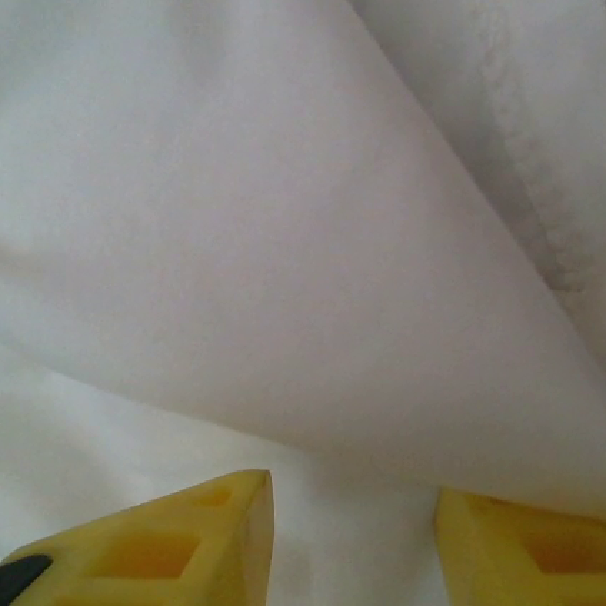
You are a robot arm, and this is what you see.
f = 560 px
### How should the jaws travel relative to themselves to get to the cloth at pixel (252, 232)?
1.9 cm to the left / 3.8 cm up / 2.4 cm forward

